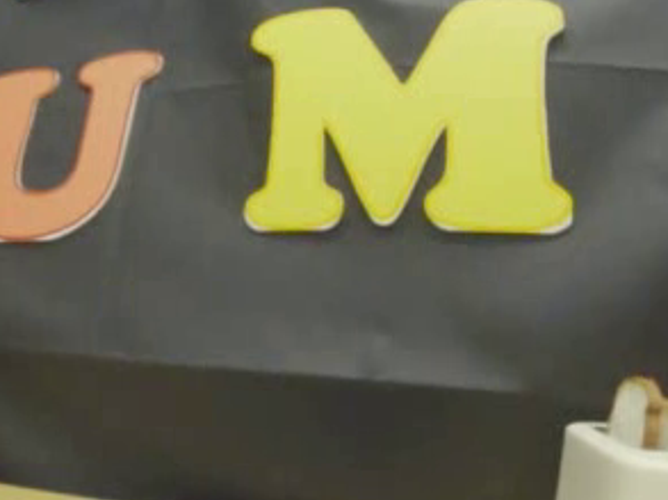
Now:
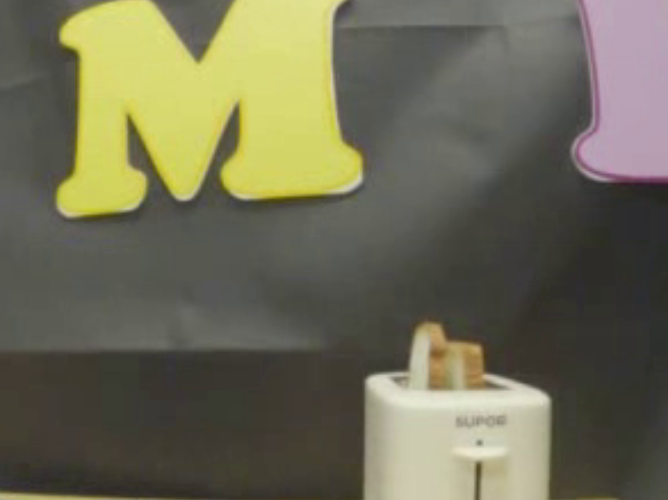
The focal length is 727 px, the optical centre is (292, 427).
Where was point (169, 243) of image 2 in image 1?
[364, 267]
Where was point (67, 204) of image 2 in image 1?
[255, 217]
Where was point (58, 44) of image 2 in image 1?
[249, 49]
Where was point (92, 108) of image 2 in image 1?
[287, 120]
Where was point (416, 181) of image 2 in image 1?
[625, 228]
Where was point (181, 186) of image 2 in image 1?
[380, 210]
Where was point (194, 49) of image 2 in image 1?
[399, 68]
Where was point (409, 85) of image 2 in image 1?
[621, 127]
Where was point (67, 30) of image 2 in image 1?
[260, 36]
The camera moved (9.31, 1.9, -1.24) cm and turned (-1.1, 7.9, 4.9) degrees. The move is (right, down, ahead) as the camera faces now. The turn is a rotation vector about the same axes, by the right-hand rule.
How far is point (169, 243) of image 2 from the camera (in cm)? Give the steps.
In image 1: (364, 267)
Lens distortion: too large to triangulate
Estimated depth: about 76.3 cm
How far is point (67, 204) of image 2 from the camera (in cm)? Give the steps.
In image 1: (255, 217)
Lens distortion: too large to triangulate
Estimated depth: about 79.0 cm
